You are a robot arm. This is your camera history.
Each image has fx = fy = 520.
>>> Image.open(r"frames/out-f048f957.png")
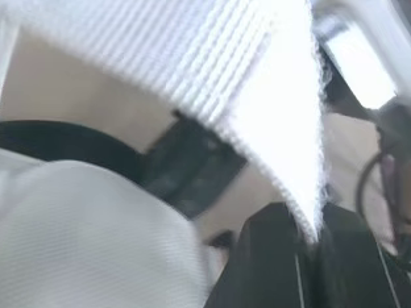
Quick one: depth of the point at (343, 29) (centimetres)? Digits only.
18.4

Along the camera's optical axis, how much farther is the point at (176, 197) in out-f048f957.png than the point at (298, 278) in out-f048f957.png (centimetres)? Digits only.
14.7

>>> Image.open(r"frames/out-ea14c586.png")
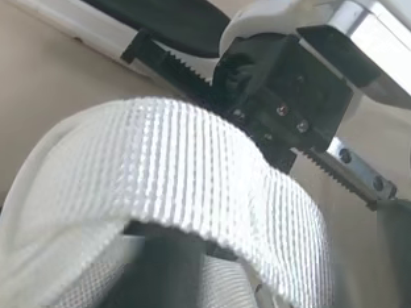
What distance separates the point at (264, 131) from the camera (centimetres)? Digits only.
18.8

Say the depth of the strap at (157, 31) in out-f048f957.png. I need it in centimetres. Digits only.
6.9

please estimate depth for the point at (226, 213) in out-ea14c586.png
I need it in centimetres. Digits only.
7.4

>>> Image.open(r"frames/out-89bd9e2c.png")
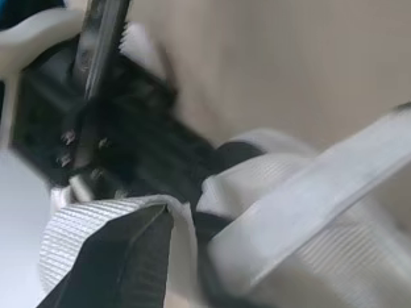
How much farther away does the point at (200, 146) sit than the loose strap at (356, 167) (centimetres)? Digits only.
9.0

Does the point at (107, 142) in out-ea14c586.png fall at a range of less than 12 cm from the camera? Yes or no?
yes

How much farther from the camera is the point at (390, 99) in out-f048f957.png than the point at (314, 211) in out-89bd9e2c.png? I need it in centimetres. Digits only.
9.3

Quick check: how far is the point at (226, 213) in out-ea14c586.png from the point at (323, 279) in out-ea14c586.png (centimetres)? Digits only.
2.3

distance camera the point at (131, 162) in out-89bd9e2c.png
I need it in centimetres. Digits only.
19.5

